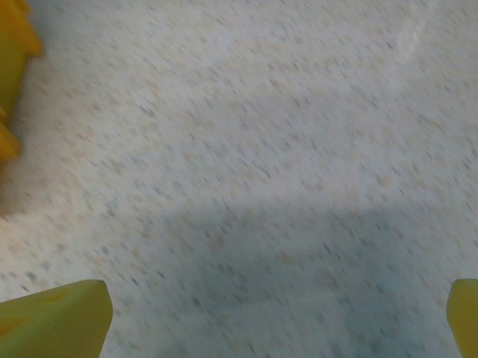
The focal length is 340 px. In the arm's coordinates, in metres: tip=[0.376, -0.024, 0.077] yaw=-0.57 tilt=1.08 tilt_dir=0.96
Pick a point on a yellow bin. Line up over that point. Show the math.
Yellow bin: pixel (16, 41)
Going straight down, the gripper lands at: (266, 339)
Offset right in the picture ~ -0.165 m
Offset up in the picture ~ 0.168 m
Picture right, in the arm's axes = (cos(yaw), sin(yaw)) = (cos(-0.57), sin(-0.57)) = (0.842, -0.540)
Picture up, in the arm's axes = (-sin(yaw), cos(yaw)) = (0.540, 0.842)
Move = offset right * picture right + offset up * picture up = -0.165 * (0.842, -0.540) + 0.168 * (0.540, 0.842) = (-0.048, 0.231) m
New position = tip + move = (0.376, -0.024) + (-0.048, 0.231) = (0.328, 0.207) m
Length of the move = sqrt((-0.048)**2 + 0.231**2) = 0.236 m
Lined up to begin with (within 0.02 m)? 0.236 >= 0.02, so no
